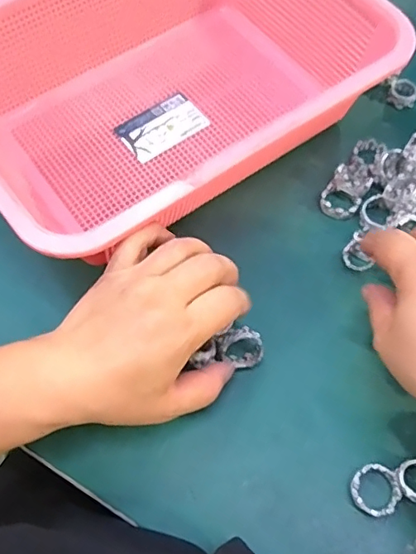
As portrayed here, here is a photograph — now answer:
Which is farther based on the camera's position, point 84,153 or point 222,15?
point 222,15

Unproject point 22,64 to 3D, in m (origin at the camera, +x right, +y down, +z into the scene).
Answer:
(-0.145, -0.166, 0.413)

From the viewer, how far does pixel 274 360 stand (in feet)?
1.119

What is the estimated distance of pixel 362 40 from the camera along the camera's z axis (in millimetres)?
393

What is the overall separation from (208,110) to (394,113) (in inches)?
6.09

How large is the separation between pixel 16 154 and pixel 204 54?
0.602 ft

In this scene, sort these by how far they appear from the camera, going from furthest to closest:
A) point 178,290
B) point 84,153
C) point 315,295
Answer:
1. point 84,153
2. point 315,295
3. point 178,290

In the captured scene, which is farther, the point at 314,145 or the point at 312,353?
the point at 314,145

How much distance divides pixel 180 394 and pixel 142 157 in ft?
0.665

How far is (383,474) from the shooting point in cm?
30.9

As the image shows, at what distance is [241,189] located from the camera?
40.2 centimetres

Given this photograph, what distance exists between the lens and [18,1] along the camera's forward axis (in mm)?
384

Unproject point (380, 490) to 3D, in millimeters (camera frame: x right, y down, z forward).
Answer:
(101, 126, 306)

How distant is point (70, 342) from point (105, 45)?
0.283m

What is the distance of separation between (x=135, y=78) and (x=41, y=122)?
0.088 m

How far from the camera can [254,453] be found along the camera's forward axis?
315 millimetres

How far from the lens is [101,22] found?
430 mm

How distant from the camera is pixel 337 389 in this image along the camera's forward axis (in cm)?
33.3

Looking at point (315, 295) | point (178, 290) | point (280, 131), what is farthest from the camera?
point (315, 295)

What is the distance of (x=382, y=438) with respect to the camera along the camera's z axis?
321mm

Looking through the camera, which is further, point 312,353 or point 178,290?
point 312,353

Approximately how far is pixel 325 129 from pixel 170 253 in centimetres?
20.3

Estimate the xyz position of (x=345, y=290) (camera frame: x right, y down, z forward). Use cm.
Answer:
(9.4, 1.0, 36.2)
